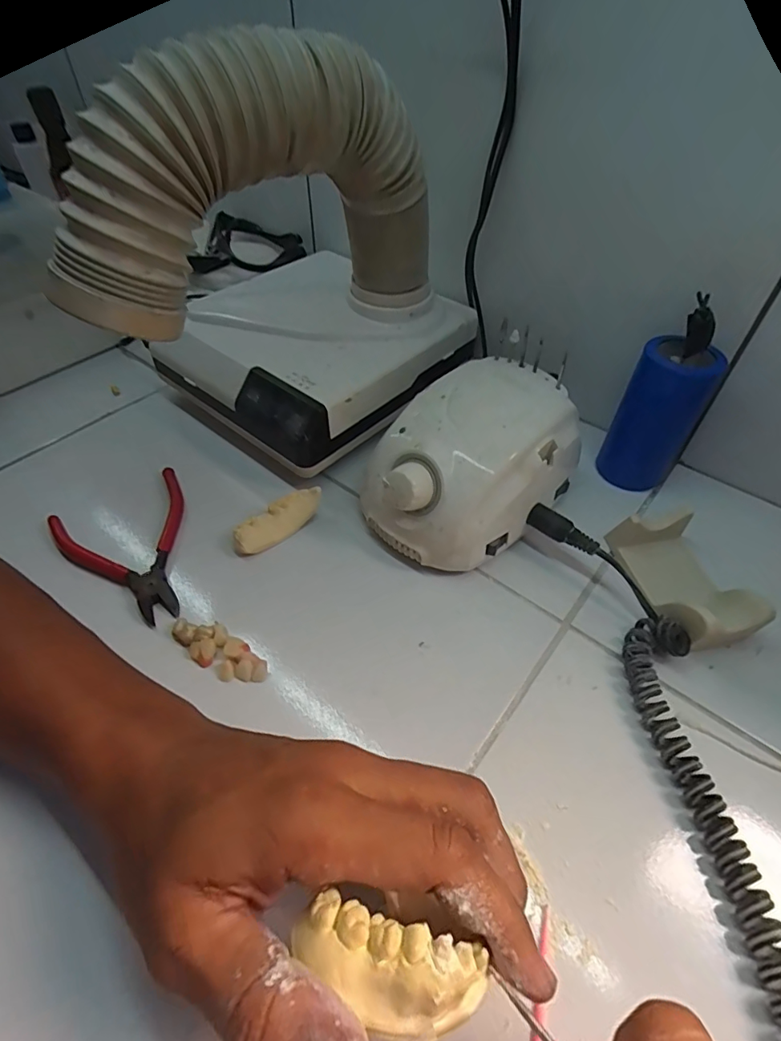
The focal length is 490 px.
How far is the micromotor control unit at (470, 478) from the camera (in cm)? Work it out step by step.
Edge pixels: (389, 547), (557, 379)
Actual size across the line of sight ≈ 15.8 cm
Size in pixels = sqrt((557 - 389)^2 + (547 - 379)^2) = 238 px
Distance from the camera = focal length * actual size / size in pixels = 490 * 15.8 / 238 = 32.5 cm
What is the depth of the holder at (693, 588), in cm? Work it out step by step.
Edge pixels: (631, 516), (740, 641)
Actual size across the line of sight ≈ 10.2 cm
Size in pixels = sqrt((740 - 631)^2 + (641 - 516)^2) = 166 px
Distance from the camera = focal length * actual size / size in pixels = 490 * 10.2 / 166 = 30.1 cm
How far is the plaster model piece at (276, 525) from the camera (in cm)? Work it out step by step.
Edge pixels: (234, 549), (321, 494)
Actual size across the line of sight ≈ 7.0 cm
Size in pixels = sqrt((321 - 234)^2 + (549 - 494)^2) = 103 px
Distance from the camera = focal length * actual size / size in pixels = 490 * 7.0 / 103 = 33.3 cm
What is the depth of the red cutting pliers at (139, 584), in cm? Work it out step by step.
Edge pixels: (47, 518), (178, 617)
Actual size across the line of sight ≈ 10.6 cm
Size in pixels = sqrt((178 - 47)^2 + (617 - 518)^2) = 164 px
Distance from the camera = focal length * actual size / size in pixels = 490 * 10.6 / 164 = 31.7 cm
